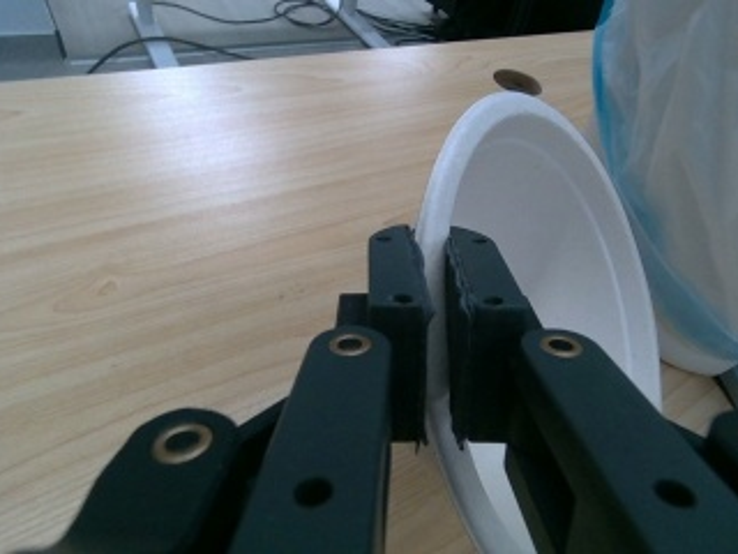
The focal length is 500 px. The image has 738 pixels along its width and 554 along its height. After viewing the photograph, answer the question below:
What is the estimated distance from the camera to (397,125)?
0.388 m

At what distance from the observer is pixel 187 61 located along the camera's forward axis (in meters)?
1.603

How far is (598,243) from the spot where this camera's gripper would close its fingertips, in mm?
129

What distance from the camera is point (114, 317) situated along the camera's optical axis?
0.788 feet

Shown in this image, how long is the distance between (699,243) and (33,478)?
0.285 meters

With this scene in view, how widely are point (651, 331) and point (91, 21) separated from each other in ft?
6.527

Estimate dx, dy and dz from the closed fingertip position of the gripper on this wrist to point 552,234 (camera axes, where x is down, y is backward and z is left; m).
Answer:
(-0.020, -0.094, -0.061)

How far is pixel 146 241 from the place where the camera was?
27.3cm

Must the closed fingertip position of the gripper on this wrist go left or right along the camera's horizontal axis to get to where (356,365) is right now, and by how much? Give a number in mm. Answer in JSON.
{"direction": "left", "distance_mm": 17}

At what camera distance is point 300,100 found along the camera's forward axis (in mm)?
389

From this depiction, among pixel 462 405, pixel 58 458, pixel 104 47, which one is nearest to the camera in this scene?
pixel 462 405

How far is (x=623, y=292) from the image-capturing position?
20.7 centimetres

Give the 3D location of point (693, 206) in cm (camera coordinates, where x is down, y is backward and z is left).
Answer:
(-3.0, -20.8, -14.0)

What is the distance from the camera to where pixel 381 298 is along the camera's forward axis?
85 millimetres

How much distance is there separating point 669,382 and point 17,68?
5.831 feet

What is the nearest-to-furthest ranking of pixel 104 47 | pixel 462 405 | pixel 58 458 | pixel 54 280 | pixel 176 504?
pixel 176 504 < pixel 462 405 < pixel 58 458 < pixel 54 280 < pixel 104 47

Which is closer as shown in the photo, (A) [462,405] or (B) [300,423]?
(B) [300,423]

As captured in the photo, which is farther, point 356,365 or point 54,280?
point 54,280

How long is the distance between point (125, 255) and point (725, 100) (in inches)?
10.97

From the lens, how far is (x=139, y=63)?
5.092ft

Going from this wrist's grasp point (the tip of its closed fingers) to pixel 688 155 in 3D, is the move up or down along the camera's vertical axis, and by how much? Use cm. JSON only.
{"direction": "up", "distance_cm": 5.3}

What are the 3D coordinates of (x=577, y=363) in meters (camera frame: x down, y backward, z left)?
(0.012, -0.070, -0.030)

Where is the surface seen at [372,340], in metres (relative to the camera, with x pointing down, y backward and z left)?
(0.010, -0.077, -0.001)

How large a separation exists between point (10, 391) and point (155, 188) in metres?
0.135

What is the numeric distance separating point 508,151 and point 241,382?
15.1 centimetres

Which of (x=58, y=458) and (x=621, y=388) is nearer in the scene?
(x=621, y=388)

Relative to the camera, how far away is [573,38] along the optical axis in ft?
1.900
